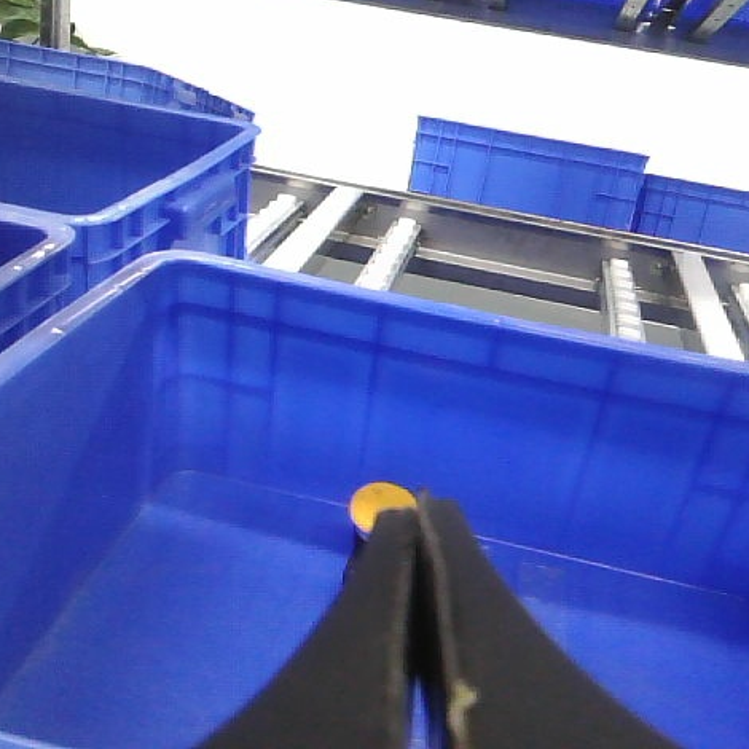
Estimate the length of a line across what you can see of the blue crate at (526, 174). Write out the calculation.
Physical size ≈ 42.1 cm
Edges: (414, 154), (637, 193)
Apparent size = √((637 - 414)² + (193 - 154)²) = 226 px
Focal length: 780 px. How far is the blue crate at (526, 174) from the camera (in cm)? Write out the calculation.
Distance from the camera = focal length × physical size / apparent size = 780 × 42.1 / 226 = 145.3 cm
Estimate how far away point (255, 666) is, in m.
0.420
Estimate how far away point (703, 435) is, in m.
0.461
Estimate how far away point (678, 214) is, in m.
1.786
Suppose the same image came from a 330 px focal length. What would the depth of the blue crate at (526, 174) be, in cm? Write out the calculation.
Distance from the camera = focal length × physical size / apparent size = 330 × 42.1 / 226 = 61.5 cm
